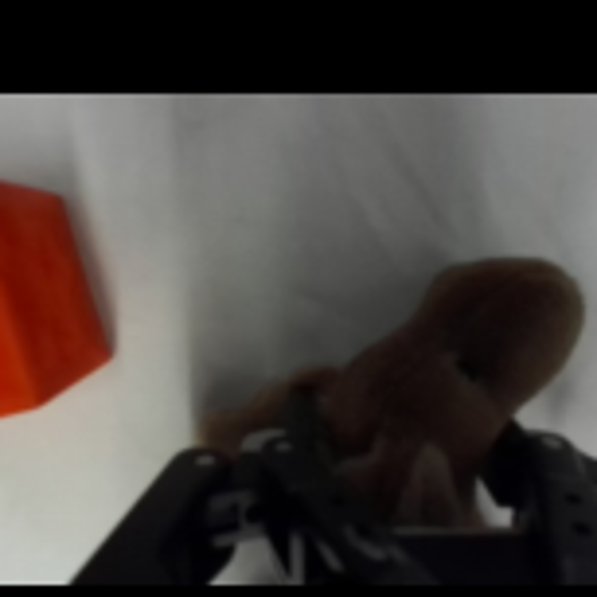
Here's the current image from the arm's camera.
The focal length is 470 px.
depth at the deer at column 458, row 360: 12.0 cm
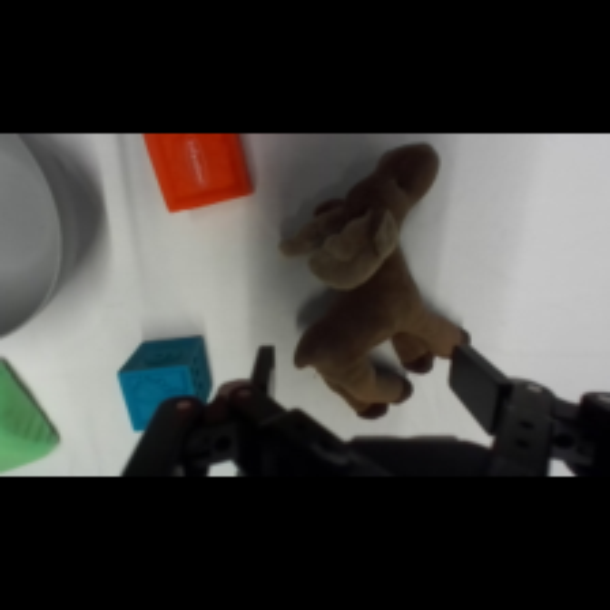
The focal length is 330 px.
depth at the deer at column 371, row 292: 24.3 cm
